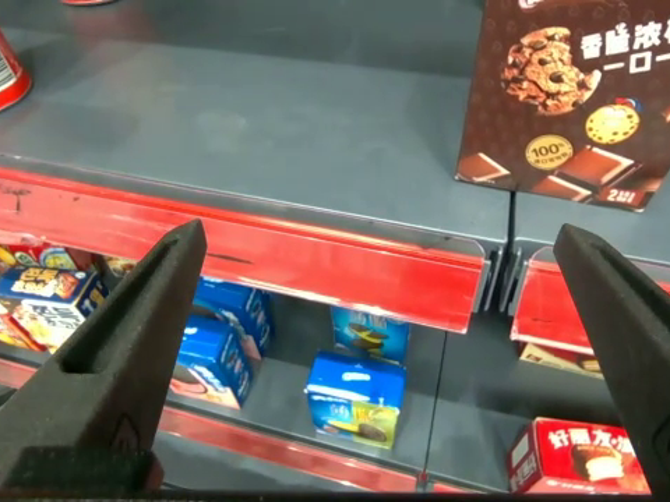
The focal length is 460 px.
Operator: I want to know how far pixel (525, 307) is from the camera.
1. 211 millimeters 2. 110 millimeters
Robot: 1. 211 millimeters
Operator: what is distance between pixel (638, 342) and pixel (648, 384)
Robot: 8 millimeters
Operator: Let me know how far beyond pixel (638, 342) pixel (423, 214) sits along the viewing direction.
1. 324 millimeters 2. 137 millimeters 3. 211 millimeters
Robot: 2. 137 millimeters
